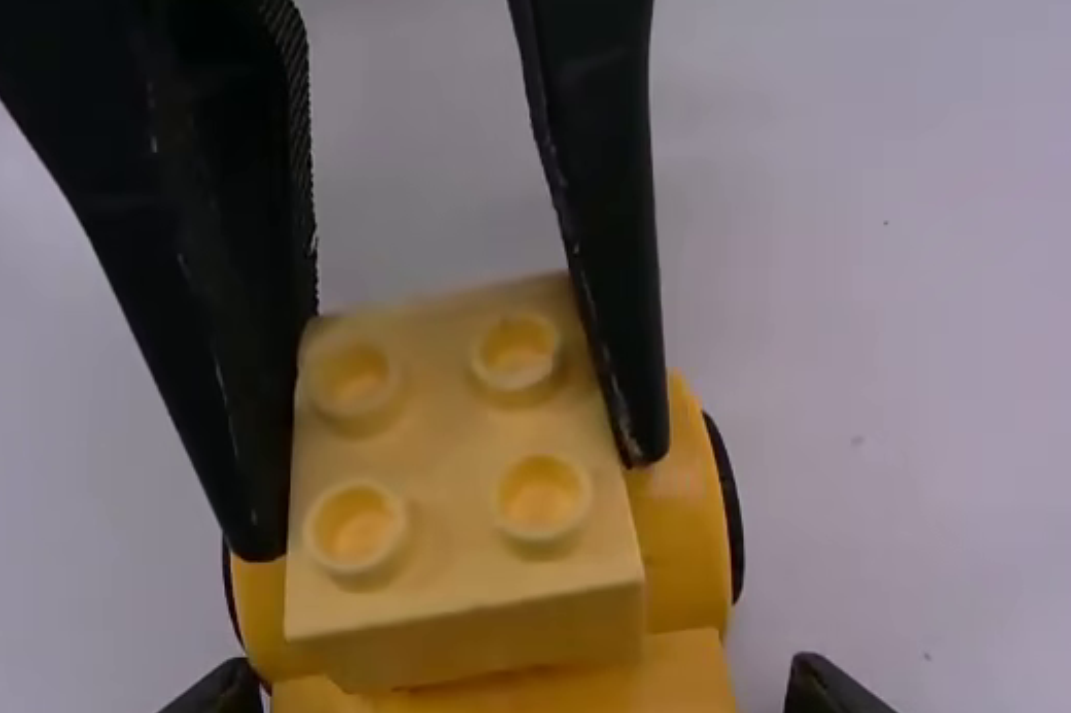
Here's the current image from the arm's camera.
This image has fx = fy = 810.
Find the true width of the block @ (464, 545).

3.2 centimetres

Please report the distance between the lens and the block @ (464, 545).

7.5 centimetres

